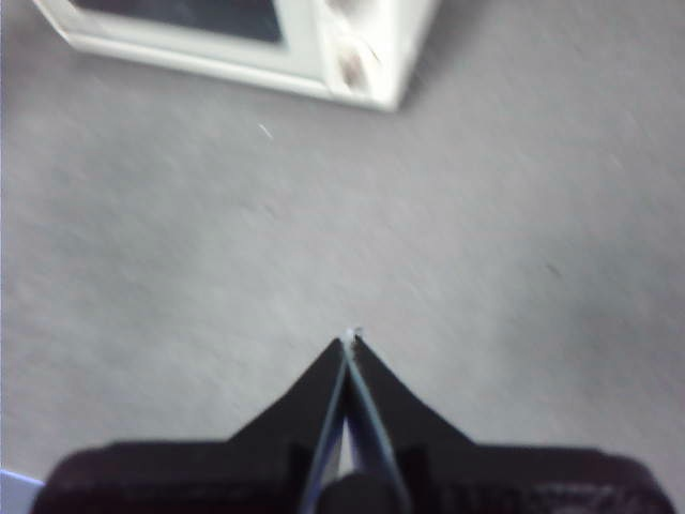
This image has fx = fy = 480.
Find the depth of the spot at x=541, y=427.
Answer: about 352 mm
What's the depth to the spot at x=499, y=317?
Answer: about 386 mm
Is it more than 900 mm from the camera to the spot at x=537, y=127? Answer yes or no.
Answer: no
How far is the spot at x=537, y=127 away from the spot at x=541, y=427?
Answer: about 269 mm
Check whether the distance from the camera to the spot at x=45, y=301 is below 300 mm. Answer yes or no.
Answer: no
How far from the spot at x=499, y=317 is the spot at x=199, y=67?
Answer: about 375 mm
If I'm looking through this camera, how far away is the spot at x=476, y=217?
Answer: about 423 mm
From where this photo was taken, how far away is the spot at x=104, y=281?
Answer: about 422 mm
